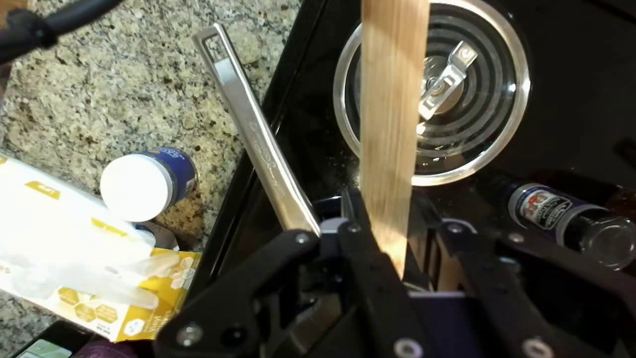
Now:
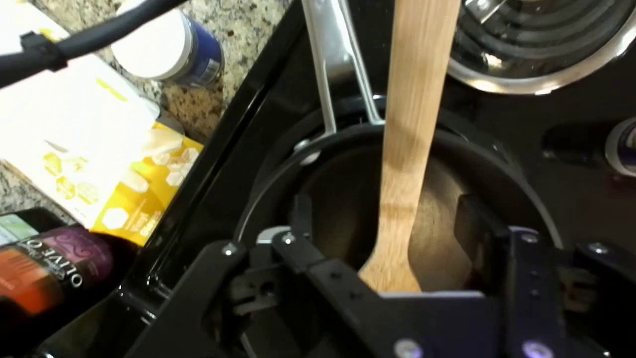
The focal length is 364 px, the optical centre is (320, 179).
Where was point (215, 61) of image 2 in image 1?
[191, 180]
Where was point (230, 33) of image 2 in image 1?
[197, 148]
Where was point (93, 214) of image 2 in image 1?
[115, 330]
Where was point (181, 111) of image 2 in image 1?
[168, 219]
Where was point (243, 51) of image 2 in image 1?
[212, 161]
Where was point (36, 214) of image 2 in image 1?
[57, 330]
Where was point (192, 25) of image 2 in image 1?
[168, 167]
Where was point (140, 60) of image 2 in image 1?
[132, 209]
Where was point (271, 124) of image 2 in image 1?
[252, 232]
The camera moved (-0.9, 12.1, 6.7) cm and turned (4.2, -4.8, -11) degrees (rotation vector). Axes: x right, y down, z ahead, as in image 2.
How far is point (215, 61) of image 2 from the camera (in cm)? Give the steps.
In image 1: (191, 180)
Lens distortion: small
With the camera's turn undone = (191, 180) rotated by (-4.2, 4.8, 11) degrees = (224, 185)
Shift in y = 185 − 61 = 124 px
Pixels from centre = 185 − 179 = 6 px
Depth = (focal length × move down − pixels from centre × move ahead) ÷ shift = (364 × 12.1 − 6 × 6.7) ÷ 124 = (4404.4 − 40.2) ÷ 124 = 4364.2 ÷ 124 = 35.2 cm
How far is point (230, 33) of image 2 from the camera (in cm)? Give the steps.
In image 1: (197, 148)
Lens distortion: small
With the camera's turn undone = (197, 148) rotated by (-4.2, 4.8, 11) degrees = (236, 156)
Shift in y = 156 − 33 = 123 px
Pixels from centre = 156 − 179 = -23 px
Depth = (focal length × move down − pixels from centre × move ahead) ÷ shift = (364 × 12.1 − (-23) × 6.7) ÷ 123 = (4404.4 − (-154.1)) ÷ 123 = 4558.5 ÷ 123 = 37.1 cm
